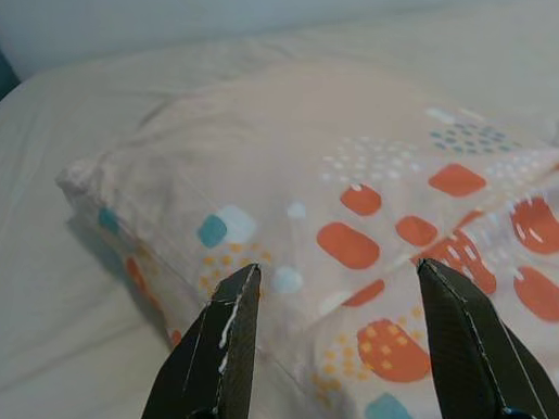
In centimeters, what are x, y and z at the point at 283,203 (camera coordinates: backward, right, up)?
(-28.6, 0.3, 0.4)

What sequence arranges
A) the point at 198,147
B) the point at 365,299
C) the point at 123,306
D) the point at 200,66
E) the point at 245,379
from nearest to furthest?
the point at 245,379 < the point at 365,299 < the point at 198,147 < the point at 123,306 < the point at 200,66

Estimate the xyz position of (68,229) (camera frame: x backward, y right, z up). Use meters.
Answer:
(-0.533, -0.247, -0.024)

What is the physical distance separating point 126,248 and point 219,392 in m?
0.333

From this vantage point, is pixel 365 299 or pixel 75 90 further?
pixel 75 90

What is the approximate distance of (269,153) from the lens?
0.322 m

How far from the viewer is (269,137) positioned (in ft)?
1.106

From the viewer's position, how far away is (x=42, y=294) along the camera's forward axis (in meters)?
0.462

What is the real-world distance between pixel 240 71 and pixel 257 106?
1.375 ft

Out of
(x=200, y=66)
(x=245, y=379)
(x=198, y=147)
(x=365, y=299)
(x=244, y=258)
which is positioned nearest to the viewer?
(x=245, y=379)

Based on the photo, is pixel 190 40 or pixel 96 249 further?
pixel 190 40

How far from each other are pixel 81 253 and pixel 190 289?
253 millimetres

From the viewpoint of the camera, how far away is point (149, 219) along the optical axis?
0.341 m

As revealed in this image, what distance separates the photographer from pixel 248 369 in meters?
0.095

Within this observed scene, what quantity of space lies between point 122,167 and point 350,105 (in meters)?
0.199

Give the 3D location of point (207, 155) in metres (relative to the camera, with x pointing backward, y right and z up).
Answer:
(-0.343, -0.055, 0.041)

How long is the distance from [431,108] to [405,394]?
0.236 m

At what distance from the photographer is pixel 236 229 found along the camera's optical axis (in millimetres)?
289

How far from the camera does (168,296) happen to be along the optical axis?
328 mm

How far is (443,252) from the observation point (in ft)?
0.734

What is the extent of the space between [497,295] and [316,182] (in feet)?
0.424

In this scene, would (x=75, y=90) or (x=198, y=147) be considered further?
(x=75, y=90)

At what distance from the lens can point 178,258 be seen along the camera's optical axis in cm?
30.9
